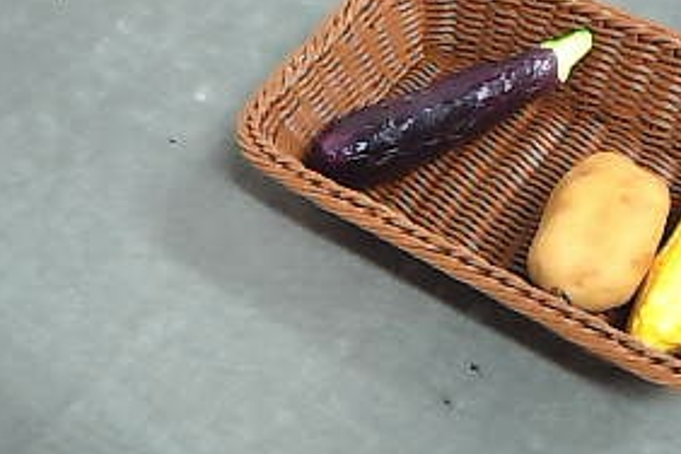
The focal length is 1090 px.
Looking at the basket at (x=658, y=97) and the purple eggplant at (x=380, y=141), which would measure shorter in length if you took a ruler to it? The purple eggplant.
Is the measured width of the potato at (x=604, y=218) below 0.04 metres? No.
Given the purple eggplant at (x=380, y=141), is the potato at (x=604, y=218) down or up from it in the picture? Down.
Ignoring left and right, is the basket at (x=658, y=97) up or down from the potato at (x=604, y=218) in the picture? Up.
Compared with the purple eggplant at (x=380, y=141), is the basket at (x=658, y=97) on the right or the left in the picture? Right.
